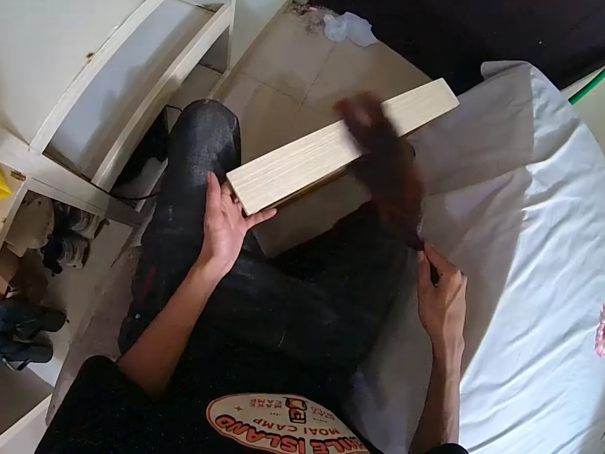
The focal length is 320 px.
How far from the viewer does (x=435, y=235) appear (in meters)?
0.595

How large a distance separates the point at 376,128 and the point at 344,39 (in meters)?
0.808

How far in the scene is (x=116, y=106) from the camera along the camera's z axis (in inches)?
18.92

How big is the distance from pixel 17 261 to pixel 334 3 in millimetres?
1383

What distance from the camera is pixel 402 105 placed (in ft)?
1.567

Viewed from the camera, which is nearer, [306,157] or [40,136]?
[40,136]

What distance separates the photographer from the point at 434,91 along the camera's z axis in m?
0.510

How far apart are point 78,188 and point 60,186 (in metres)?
0.049

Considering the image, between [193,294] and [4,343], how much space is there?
663 mm

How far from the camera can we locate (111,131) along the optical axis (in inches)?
19.08

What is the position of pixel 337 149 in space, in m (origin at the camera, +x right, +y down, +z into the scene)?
(0.052, -0.110, 0.439)

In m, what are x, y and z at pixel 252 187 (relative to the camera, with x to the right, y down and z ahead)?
(-0.065, -0.051, 0.407)

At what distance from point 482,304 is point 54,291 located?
0.955 m

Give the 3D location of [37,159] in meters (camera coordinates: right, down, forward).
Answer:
(-0.292, -0.072, 0.251)

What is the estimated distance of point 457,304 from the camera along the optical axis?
347mm

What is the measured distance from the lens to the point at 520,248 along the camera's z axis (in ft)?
1.424

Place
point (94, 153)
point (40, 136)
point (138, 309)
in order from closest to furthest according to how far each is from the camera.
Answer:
point (40, 136), point (138, 309), point (94, 153)

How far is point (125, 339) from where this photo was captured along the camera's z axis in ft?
1.263

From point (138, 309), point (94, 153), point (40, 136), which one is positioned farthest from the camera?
point (94, 153)

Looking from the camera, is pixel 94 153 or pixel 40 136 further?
pixel 94 153

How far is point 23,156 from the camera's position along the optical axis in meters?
0.225

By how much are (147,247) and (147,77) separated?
341mm
